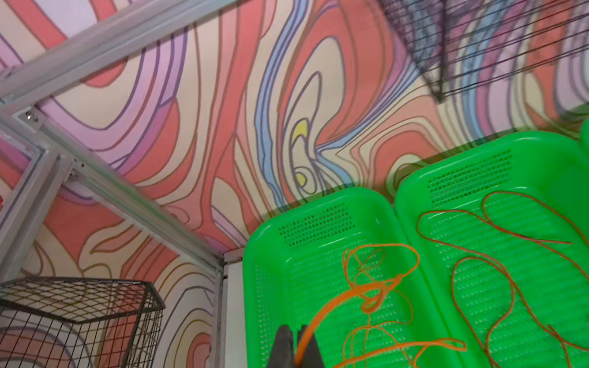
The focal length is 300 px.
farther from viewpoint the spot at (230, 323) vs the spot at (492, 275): the spot at (230, 323)
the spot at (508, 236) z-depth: 47 cm
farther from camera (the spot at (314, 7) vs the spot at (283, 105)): the spot at (283, 105)
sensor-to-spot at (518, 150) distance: 46 cm
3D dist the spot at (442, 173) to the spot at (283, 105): 28 cm
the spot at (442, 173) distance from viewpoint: 48 cm
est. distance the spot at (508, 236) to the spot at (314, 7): 44 cm
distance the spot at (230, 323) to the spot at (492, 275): 48 cm
